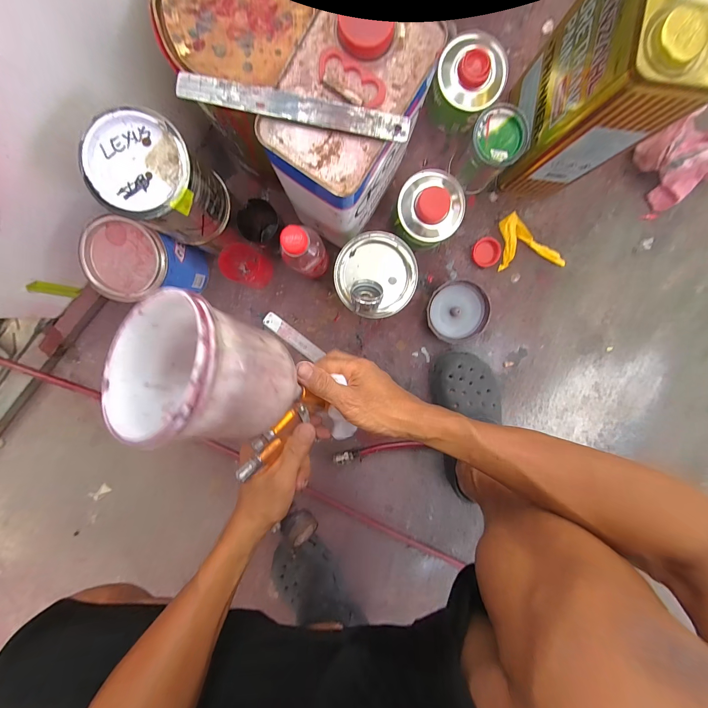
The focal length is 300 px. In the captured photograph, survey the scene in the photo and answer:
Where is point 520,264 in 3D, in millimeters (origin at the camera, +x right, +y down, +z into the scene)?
(294, -158, 535)

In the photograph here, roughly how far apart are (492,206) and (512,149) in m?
0.11

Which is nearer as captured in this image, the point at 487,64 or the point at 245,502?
the point at 245,502

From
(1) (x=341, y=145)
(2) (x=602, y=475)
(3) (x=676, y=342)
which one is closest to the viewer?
(2) (x=602, y=475)

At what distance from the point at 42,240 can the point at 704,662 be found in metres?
0.67

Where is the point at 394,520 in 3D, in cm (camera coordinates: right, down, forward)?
(7.8, 31.9, 58.1)

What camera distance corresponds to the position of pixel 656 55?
0.27 metres

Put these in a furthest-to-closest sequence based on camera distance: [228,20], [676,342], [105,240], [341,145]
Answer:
[676,342] → [105,240] → [228,20] → [341,145]

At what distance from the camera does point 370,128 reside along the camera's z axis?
265mm

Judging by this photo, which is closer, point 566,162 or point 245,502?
point 245,502

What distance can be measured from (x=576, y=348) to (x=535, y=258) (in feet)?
0.60

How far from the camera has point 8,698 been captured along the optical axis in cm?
29.5

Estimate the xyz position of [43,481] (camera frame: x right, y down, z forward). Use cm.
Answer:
(-57.8, 23.6, 56.2)

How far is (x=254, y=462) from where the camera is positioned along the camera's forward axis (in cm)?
30.9

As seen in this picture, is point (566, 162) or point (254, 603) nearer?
point (566, 162)

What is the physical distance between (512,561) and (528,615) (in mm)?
59

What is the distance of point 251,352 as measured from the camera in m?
0.20

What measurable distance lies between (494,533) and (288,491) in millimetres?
207

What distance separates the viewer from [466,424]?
28.9 centimetres

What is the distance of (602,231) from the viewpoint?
1.762 feet

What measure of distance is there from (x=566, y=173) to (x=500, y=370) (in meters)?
0.32

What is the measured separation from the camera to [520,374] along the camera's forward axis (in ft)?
1.83

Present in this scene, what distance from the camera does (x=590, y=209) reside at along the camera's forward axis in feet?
1.77
